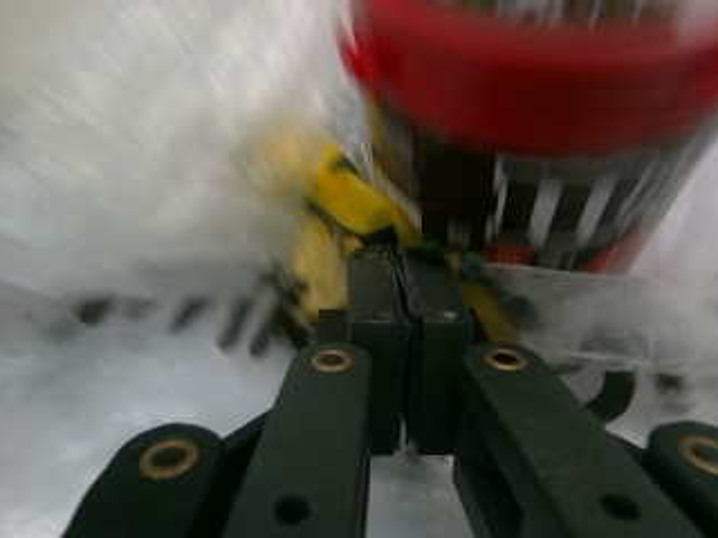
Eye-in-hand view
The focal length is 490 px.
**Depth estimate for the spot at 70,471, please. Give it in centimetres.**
About 11.8 cm.

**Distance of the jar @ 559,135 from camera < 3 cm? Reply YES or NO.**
NO.

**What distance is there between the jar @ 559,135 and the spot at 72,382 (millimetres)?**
About 133 mm.

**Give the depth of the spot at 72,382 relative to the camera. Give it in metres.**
About 0.132 m.

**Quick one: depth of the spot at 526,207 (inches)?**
About 3.7 in.

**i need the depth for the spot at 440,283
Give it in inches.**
About 3.4 in.

